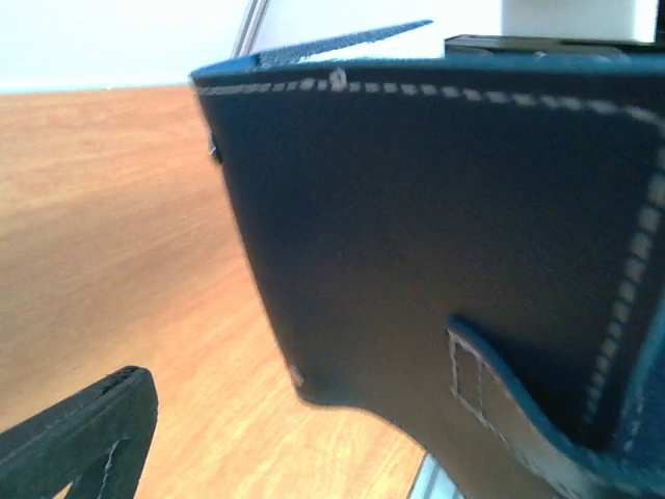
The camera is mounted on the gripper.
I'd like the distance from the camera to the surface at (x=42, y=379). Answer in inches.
12.9

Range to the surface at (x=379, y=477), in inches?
15.8

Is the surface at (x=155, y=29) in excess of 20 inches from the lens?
yes

